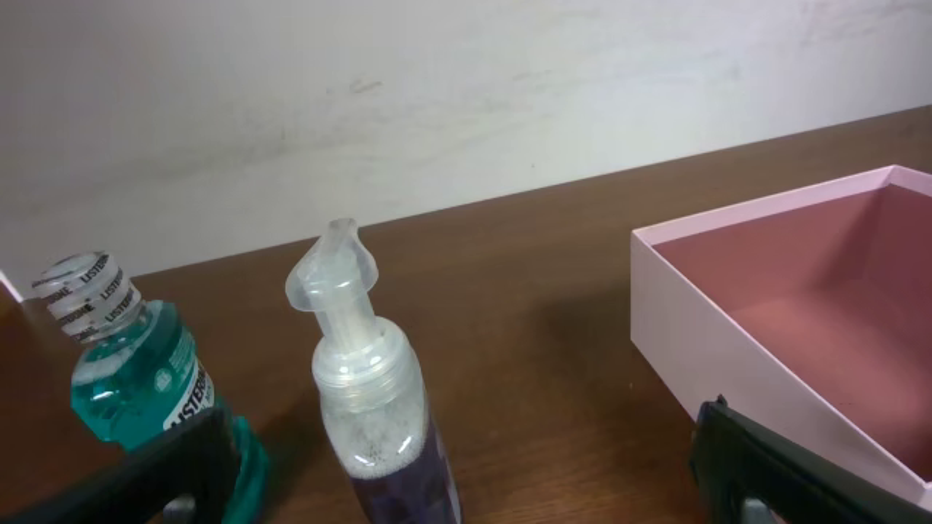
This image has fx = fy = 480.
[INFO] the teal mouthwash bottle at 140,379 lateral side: left
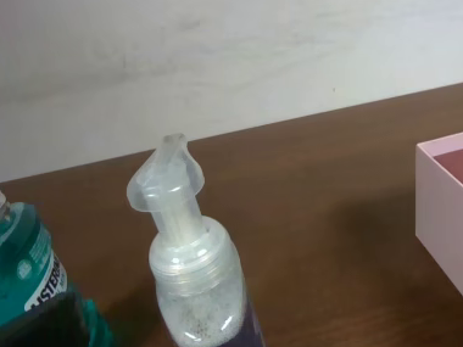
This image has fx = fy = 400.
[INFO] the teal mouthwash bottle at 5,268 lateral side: left
